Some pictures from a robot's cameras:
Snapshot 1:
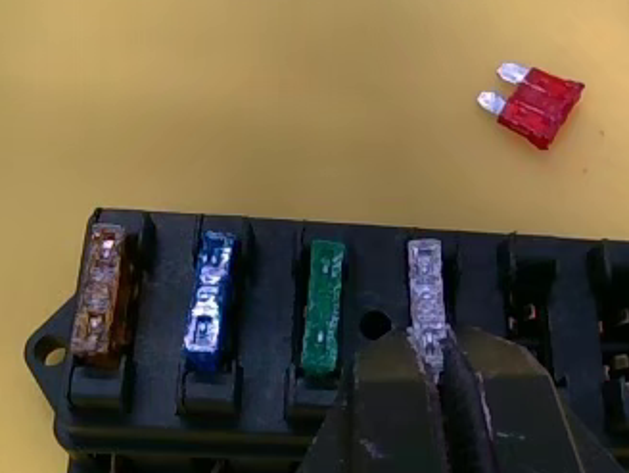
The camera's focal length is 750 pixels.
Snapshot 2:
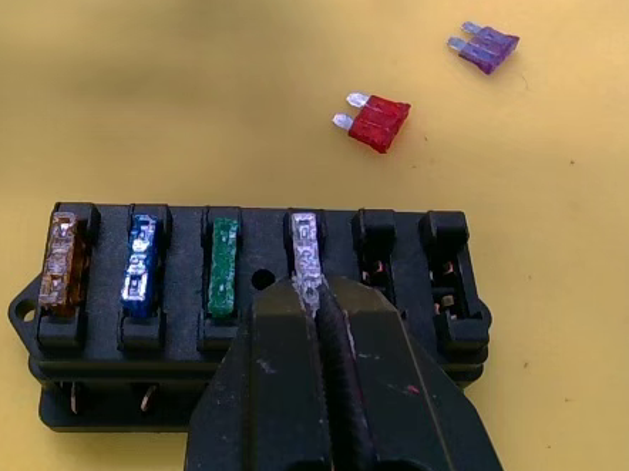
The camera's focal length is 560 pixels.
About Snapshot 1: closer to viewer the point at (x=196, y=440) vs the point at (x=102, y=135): point at (x=196, y=440)
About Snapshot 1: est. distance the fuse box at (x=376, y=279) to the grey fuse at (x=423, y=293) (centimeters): 1.2
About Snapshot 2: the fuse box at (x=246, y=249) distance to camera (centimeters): 11.7
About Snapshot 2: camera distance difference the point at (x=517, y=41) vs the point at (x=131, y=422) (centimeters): 7.4
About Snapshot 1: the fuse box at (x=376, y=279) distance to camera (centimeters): 11.9
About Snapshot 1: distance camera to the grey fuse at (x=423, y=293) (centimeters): 10.8
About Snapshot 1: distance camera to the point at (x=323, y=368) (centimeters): 10.7
